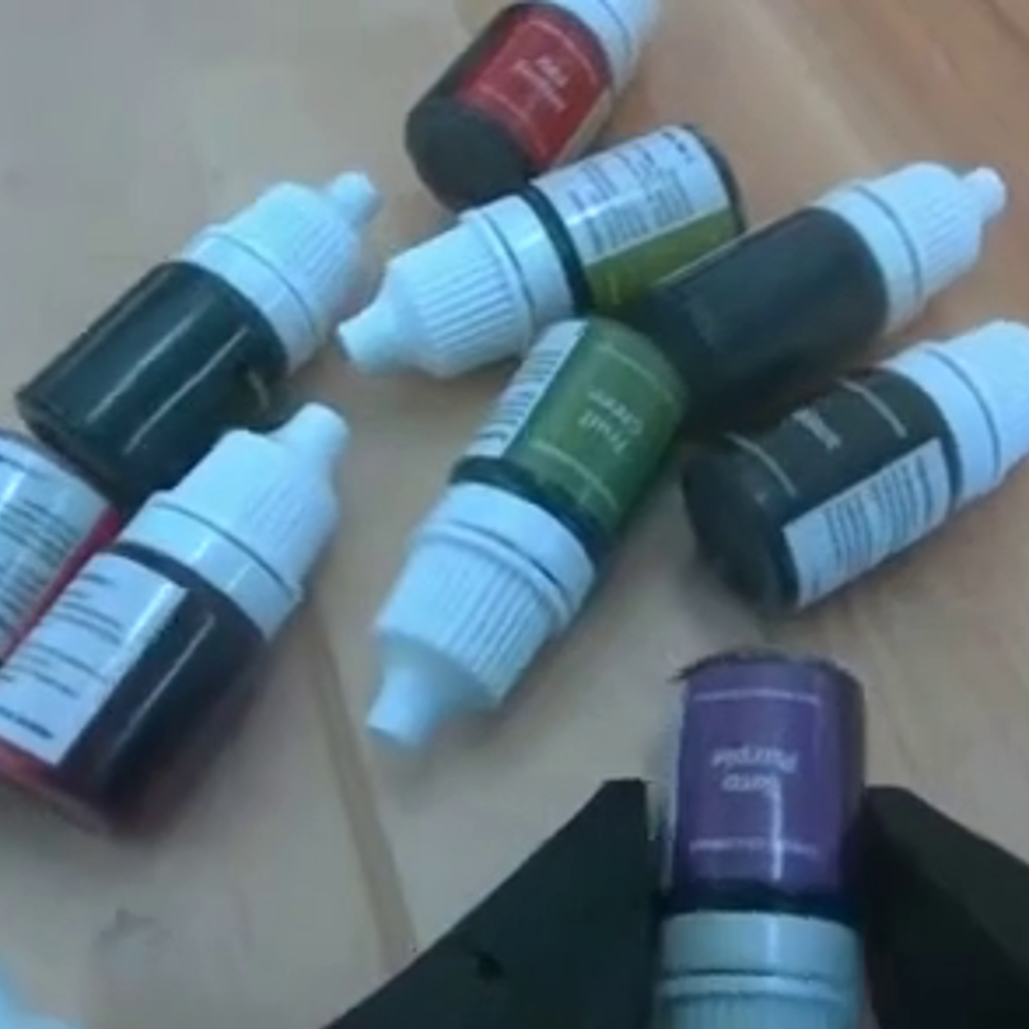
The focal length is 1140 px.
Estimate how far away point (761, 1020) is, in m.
0.090
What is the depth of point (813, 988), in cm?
9.2
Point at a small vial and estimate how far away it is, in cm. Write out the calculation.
Location: (824, 491)
Edges: (861, 374), (934, 529)
Size in the image = sqrt((934 - 861)**2 + (529 - 374)**2) = 171 px
Physical size ~ 1.7 cm
Distance = focal length * physical size / size in the image = 1140 * 1.7 / 171 = 11.3 cm
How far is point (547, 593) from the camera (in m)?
0.108
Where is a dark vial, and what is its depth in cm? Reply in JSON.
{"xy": [106, 705], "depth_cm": 10.1}
